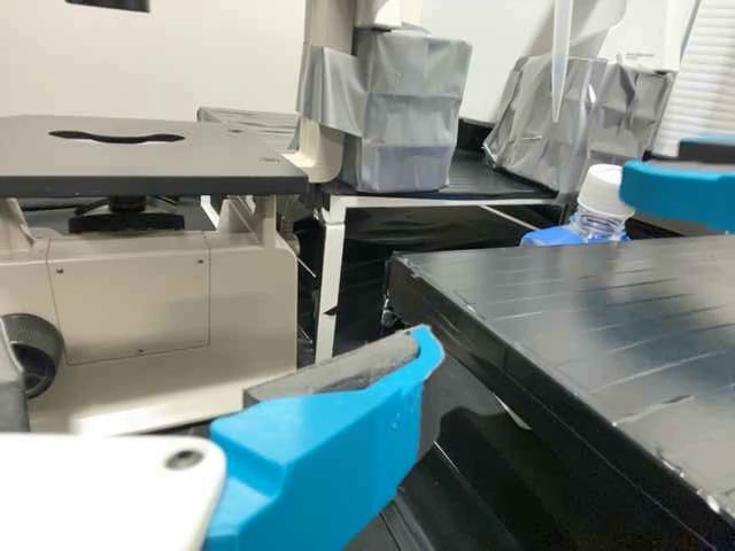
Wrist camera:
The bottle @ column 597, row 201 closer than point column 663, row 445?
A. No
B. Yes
A
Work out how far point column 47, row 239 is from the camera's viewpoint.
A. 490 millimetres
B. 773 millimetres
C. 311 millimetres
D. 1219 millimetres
C
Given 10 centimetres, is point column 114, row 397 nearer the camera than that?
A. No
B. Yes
A
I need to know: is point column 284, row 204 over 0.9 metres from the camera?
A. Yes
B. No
B
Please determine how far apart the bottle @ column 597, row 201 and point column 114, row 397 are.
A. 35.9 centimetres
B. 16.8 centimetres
A
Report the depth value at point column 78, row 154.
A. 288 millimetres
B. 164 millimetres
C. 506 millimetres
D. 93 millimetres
A
